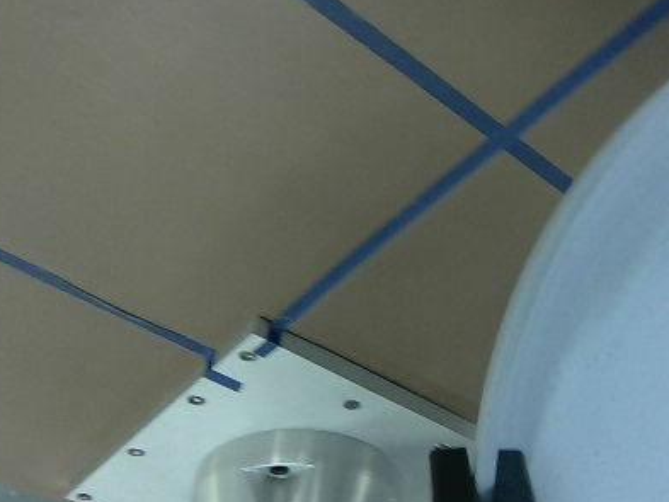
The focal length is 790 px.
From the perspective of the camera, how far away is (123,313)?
19.40 inches

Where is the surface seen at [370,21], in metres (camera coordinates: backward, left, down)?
(-0.340, -0.015, -0.100)

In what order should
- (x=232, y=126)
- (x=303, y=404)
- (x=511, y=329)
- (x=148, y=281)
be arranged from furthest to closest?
(x=303, y=404)
(x=148, y=281)
(x=232, y=126)
(x=511, y=329)

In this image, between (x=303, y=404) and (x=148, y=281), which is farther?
(x=303, y=404)

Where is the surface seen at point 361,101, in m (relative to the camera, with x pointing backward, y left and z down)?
(-0.369, -0.013, -0.070)

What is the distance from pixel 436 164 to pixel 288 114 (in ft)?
0.253

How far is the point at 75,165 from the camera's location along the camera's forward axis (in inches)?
16.23

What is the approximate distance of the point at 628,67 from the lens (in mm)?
343

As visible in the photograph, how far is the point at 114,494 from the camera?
0.600 m

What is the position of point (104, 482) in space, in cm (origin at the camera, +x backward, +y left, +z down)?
(-59.0, 16.2, 16.4)

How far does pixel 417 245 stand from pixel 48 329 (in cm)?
23.9

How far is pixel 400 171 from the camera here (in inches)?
15.58

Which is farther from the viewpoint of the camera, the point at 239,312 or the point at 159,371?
the point at 159,371

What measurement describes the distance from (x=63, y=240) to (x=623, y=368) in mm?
351

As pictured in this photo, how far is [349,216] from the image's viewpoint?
421mm

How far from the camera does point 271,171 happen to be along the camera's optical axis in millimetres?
403

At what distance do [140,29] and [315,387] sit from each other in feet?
0.796

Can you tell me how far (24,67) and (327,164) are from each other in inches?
5.73

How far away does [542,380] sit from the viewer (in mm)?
167

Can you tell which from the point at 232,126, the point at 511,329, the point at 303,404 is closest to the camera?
the point at 511,329

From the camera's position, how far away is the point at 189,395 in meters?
0.511

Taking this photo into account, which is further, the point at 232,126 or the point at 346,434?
the point at 346,434

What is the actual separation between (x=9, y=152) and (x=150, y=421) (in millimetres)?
207
